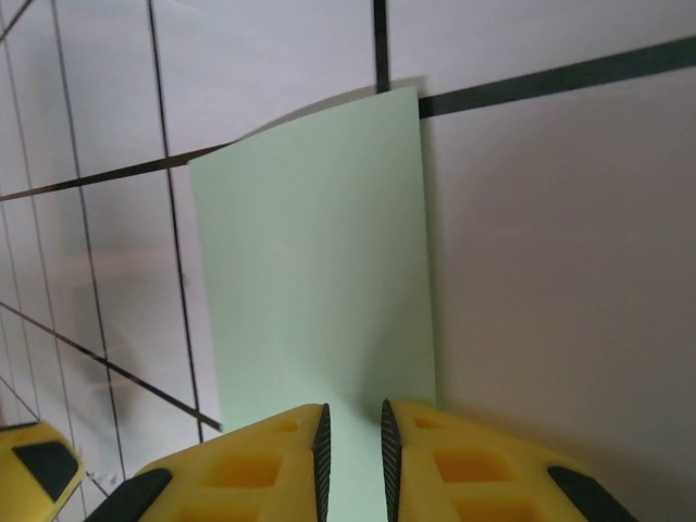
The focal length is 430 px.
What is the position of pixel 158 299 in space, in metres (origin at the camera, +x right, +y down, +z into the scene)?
(-0.080, 0.014, 0.182)

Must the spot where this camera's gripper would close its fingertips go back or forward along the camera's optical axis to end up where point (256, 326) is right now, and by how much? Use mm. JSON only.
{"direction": "forward", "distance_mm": 43}

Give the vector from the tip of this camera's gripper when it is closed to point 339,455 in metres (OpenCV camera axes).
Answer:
(-0.004, 0.018, 0.026)

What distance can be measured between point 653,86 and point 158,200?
0.159m

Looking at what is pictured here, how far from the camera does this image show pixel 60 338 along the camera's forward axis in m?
0.300

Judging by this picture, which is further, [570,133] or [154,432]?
[154,432]

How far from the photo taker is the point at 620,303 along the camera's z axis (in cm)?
6.8

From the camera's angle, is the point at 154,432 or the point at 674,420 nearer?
the point at 674,420

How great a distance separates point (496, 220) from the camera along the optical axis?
0.080 metres

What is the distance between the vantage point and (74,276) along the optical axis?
255 mm

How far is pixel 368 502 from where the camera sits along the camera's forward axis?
11.5 cm

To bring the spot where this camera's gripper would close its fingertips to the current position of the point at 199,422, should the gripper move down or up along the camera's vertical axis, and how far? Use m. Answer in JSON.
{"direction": "down", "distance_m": 0.029}

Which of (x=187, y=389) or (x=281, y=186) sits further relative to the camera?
(x=187, y=389)

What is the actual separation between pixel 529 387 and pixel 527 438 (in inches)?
0.42

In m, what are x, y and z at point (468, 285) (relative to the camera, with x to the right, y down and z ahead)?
(0.024, 0.004, 0.085)

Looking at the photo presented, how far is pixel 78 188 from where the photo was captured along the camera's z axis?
227 millimetres

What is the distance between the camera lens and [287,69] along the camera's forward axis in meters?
0.109

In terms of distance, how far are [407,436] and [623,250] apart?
46mm

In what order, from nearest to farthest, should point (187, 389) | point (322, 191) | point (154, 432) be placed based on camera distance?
point (322, 191) → point (187, 389) → point (154, 432)

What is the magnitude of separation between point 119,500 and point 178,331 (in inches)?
4.80

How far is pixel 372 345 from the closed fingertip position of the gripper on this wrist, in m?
0.019

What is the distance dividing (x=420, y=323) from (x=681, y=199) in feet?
0.169

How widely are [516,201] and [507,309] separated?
20 mm

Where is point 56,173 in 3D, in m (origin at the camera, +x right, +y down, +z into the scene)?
(-0.170, -0.054, 0.248)

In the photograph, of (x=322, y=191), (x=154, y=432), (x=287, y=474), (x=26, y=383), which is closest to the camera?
(x=287, y=474)

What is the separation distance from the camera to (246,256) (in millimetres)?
134

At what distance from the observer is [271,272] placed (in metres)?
0.127
